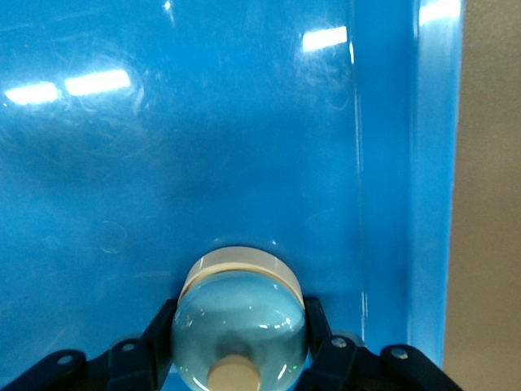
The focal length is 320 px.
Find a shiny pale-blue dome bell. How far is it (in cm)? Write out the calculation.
Pixel: (240, 313)
Edges: (173, 318), (304, 318)
Span in pixels = 304 - 173 = 131 px
Actual span ≈ 5.3 cm
Depth = focal length · actual span / span in pixels = 320 · 5.3 / 131 = 12.9 cm
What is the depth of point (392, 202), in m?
0.12
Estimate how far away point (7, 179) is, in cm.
13.9
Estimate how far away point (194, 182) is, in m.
0.14
